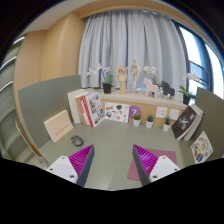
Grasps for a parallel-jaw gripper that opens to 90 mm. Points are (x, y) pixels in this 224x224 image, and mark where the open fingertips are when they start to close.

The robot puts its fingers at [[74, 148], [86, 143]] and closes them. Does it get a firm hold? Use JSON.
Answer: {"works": false, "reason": "slips"}

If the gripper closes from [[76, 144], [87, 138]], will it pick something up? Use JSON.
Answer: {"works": false, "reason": "finger_hits_object"}

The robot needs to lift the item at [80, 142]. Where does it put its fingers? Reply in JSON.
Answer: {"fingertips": [[72, 145], [84, 140]]}

